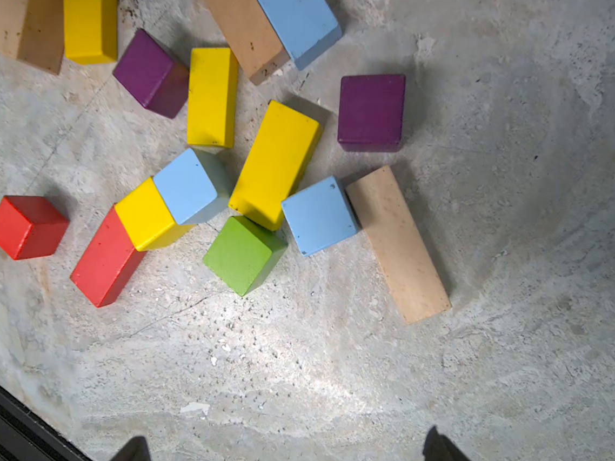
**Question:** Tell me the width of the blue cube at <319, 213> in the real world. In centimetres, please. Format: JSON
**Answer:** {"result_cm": 3.0}

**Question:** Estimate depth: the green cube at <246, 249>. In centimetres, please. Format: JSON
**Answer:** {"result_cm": 19.2}

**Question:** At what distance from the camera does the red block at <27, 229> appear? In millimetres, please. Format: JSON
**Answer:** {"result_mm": 231}

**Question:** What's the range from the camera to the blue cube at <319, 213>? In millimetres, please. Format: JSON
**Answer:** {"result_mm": 181}

